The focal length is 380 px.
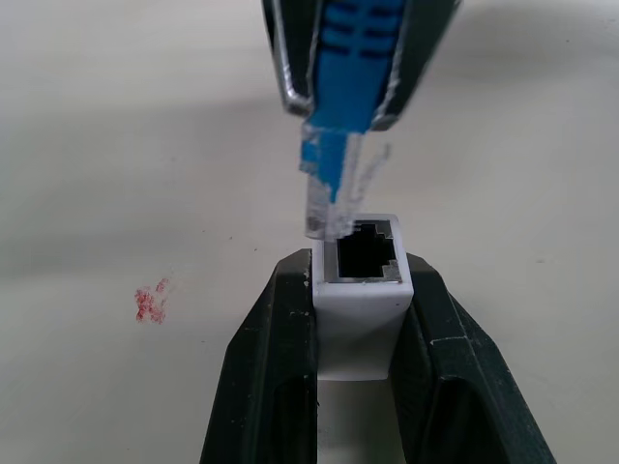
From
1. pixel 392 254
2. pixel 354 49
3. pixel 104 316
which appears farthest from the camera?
pixel 104 316

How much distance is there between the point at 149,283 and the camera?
109mm

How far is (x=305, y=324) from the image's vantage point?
0.065m

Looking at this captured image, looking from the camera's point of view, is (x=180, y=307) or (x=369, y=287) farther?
(x=180, y=307)

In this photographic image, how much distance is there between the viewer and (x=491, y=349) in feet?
0.208

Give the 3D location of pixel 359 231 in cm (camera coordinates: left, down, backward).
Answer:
(-1.0, 0.0, -7.6)

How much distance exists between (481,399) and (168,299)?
0.082m

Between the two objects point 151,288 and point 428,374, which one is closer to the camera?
point 428,374

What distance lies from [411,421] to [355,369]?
1.8 cm

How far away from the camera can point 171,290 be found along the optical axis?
0.352 feet

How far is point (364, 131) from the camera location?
0.191 ft

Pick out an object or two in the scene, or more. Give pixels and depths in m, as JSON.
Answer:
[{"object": "tiny white boxy plastic coupler", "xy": [361, 279], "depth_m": 0.070}]

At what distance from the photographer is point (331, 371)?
0.083 metres

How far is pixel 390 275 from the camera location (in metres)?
0.070

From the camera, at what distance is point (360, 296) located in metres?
0.069

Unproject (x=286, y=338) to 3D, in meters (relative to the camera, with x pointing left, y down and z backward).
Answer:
(0.004, 0.017, -0.063)

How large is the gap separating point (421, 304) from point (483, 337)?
0.012 m
